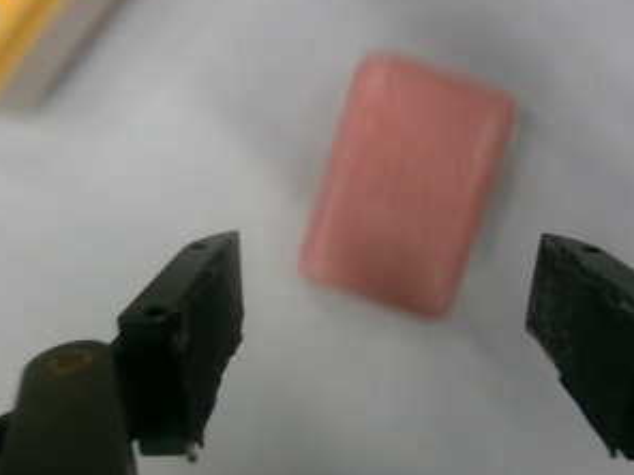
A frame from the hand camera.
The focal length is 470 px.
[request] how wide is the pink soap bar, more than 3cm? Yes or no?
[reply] yes
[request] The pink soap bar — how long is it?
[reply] approximately 7.3cm
